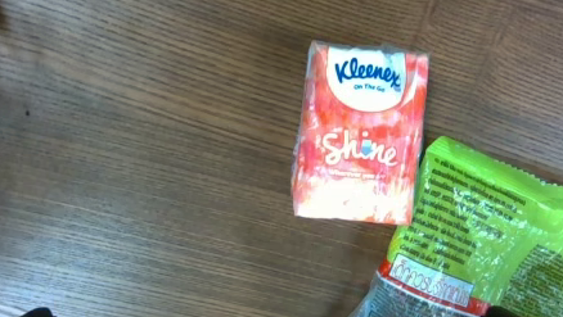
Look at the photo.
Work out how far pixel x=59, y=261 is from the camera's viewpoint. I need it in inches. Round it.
8 in
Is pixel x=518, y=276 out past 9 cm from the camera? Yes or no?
yes
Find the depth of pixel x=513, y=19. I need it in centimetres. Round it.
20 cm
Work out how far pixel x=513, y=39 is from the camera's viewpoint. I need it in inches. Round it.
8 in
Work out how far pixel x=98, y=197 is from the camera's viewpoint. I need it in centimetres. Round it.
21 cm
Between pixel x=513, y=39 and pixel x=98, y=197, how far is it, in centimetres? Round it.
22 cm
